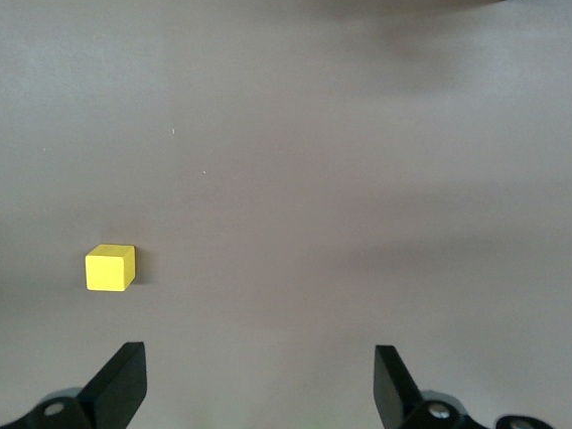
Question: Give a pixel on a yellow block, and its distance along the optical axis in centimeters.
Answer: <110, 268>, 51.1 centimetres

